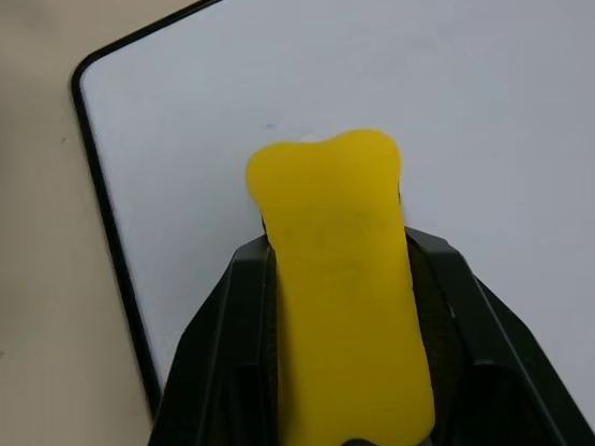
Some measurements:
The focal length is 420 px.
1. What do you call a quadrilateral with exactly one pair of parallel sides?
A trapezoid (or trapezium)
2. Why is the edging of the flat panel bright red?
The edging isn't red; it's black.
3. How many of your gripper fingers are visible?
Two of my gripper fingers are visible.
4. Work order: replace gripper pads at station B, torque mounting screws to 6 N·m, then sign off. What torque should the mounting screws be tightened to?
6 N·m
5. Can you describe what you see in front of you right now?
I see a smooth yellow object with a dipped, rounded end between my gripper's dark fingers. Behind it is a white panel with a thin dark edge and a rounded corner. A plain beige surface shows along the left side.
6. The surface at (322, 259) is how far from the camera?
3 in from the camera.
